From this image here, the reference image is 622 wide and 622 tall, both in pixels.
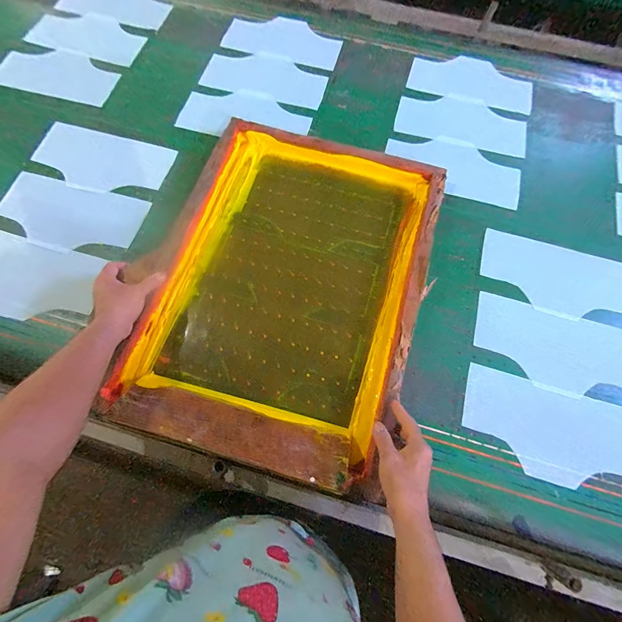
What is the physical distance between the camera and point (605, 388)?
61.0 centimetres

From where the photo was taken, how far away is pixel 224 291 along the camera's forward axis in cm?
64.4

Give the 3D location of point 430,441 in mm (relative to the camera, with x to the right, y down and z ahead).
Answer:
(211, 232, 551)

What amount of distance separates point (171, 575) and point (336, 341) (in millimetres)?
419

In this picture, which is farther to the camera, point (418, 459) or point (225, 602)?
point (418, 459)

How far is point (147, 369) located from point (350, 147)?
658mm

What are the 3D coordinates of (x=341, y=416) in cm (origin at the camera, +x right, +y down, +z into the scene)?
(5.6, 19.2, 56.4)

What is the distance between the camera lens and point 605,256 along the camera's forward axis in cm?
69.9

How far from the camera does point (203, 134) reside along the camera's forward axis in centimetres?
81.9

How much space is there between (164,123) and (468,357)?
3.861 feet

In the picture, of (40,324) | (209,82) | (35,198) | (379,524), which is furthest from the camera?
(209,82)

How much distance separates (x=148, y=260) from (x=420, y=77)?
86.3cm

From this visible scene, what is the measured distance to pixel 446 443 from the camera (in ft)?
1.809

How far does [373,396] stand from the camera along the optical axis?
1.883ft

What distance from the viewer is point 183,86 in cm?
105.1

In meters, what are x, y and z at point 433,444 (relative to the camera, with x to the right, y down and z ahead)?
(0.216, 0.236, 0.548)

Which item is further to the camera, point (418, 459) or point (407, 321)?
point (407, 321)

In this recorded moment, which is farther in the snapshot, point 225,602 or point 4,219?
point 4,219

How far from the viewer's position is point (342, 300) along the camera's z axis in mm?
645

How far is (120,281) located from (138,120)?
716 millimetres

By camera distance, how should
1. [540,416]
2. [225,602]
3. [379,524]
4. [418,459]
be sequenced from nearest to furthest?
[225,602]
[418,459]
[379,524]
[540,416]

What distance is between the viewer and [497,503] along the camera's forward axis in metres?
0.559

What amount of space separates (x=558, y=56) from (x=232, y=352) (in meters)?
1.258
